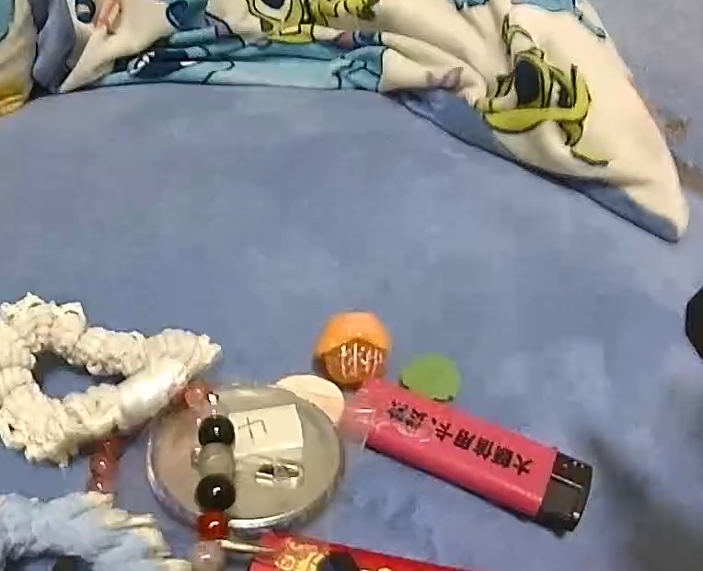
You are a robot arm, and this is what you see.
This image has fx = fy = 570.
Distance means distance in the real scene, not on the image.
What distance separates the point at 518,237 from the point at 265,384?
0.175 m.
What distance separates the point at 337,73 from the point at 322,422?
0.407 m.
What distance separates the point at 621,288 from the point at 23,398?
0.271 m.
camera to the point at 518,237 distance pls
0.294 m.
Nearer to camera: the point at 322,422, or the point at 621,288?
The point at 322,422.
